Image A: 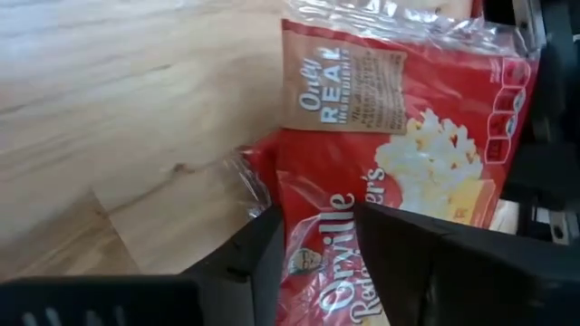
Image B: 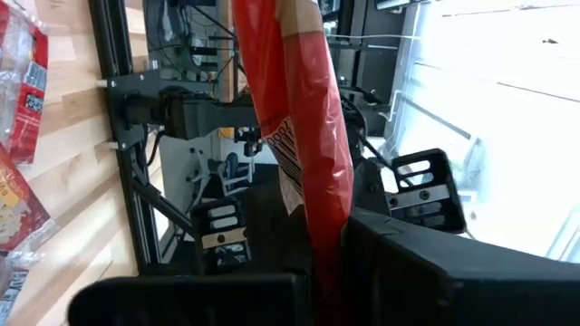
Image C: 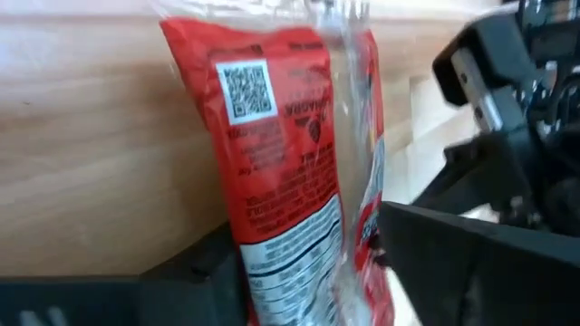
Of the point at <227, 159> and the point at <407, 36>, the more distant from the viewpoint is the point at <407, 36>.
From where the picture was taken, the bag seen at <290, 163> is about 0.075m away.
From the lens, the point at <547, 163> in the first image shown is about 0.138m away.
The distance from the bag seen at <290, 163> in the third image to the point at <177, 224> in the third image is 0.039m.
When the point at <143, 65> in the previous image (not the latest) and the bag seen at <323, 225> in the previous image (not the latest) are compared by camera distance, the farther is the point at <143, 65> in the previous image (not the latest).
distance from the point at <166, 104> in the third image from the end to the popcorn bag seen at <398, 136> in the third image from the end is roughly 0.084m
